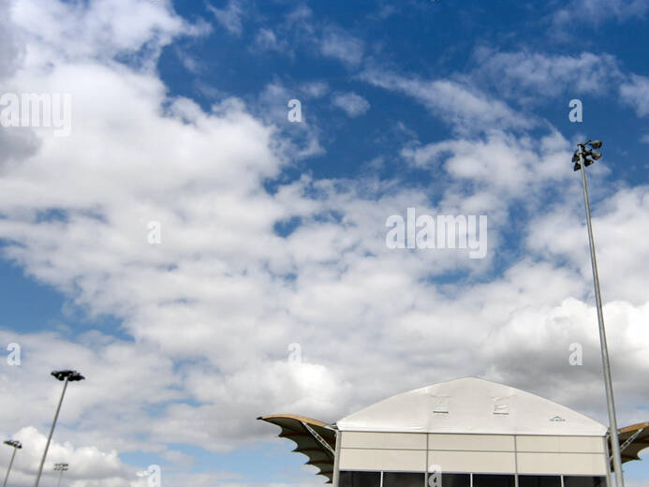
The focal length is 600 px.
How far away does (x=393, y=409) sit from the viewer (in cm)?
3105

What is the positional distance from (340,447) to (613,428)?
16.7 metres

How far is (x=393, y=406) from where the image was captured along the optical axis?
3114 centimetres

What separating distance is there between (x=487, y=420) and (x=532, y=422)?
91.3 inches

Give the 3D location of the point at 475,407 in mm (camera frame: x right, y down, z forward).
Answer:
(7915, 8678, 30239)

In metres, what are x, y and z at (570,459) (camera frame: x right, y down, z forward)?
(12.33, 10.91, 28.00)

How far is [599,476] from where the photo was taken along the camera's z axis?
27293 millimetres

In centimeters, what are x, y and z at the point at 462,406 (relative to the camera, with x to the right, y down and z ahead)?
(724, 863, 3037)

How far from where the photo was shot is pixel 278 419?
32.0 meters

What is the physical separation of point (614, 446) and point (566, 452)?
12.9m

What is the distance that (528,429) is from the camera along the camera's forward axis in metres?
29.1

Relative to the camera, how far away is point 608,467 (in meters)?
27.3

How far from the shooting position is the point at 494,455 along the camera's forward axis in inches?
1138

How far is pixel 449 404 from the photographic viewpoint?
30.6 metres

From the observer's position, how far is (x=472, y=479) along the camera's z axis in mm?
28654
